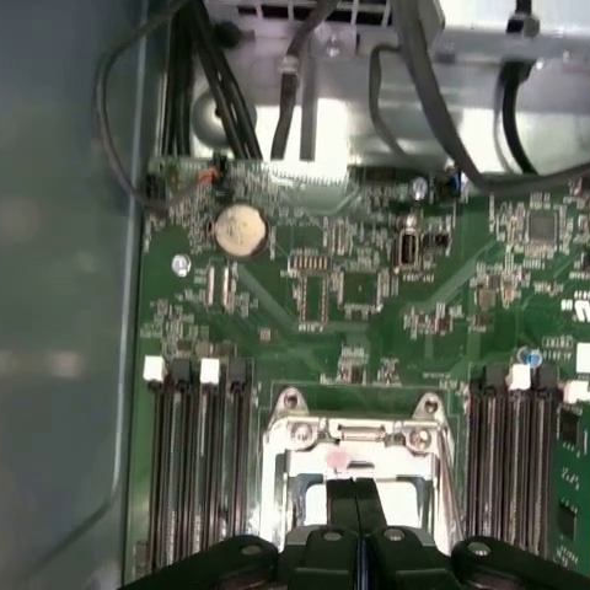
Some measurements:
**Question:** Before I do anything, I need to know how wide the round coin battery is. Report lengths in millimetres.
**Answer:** 21 millimeters

